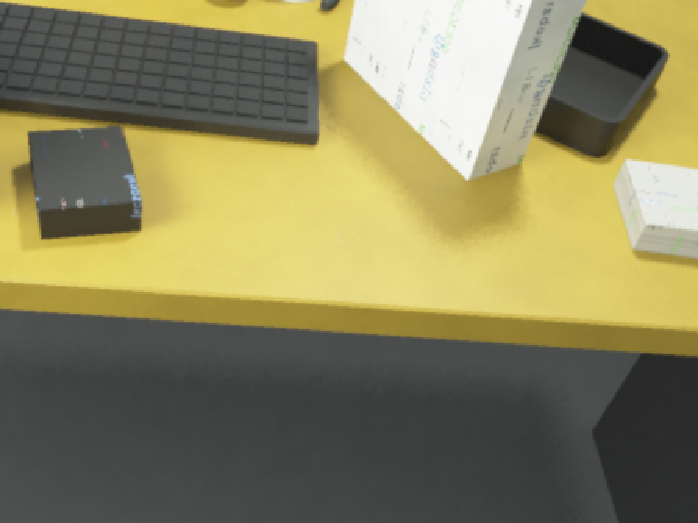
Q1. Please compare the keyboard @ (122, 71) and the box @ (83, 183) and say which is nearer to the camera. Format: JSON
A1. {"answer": "box"}

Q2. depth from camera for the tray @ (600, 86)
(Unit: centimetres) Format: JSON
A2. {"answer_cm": 85}

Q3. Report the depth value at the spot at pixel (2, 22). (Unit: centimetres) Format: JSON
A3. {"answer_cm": 74}

